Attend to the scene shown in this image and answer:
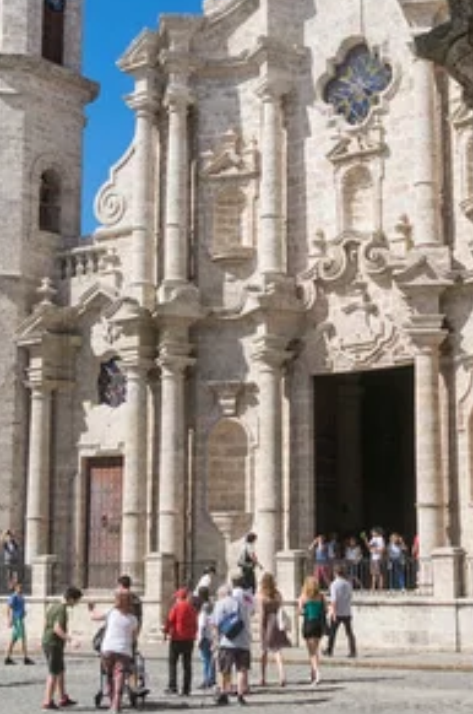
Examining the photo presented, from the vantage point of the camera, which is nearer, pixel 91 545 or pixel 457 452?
pixel 457 452

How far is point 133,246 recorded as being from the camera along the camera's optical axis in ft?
91.4

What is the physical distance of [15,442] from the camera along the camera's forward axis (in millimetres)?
28292

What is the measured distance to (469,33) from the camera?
542cm

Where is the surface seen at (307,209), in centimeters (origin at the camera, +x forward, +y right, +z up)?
(2632, 148, 306)

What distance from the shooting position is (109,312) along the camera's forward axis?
28.0m

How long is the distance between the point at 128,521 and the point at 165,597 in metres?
2.62

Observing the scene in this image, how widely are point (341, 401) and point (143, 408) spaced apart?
14.4 ft

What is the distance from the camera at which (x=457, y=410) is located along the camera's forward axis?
23.3 meters

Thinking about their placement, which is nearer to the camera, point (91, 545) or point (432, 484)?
point (432, 484)

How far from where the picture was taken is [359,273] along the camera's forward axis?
82.1ft

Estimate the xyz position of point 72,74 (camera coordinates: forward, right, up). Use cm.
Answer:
(2991, -388, 666)

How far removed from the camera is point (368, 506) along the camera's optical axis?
1144 inches

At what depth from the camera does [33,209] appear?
29016 mm

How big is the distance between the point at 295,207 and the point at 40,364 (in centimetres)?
659

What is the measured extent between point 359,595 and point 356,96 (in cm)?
1030

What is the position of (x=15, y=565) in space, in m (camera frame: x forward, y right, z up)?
(26.75, -4.58, -4.32)

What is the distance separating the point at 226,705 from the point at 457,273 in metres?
11.1

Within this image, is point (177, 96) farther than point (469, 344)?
Yes

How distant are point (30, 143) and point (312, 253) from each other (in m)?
7.46

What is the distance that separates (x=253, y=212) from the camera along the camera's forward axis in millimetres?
27072
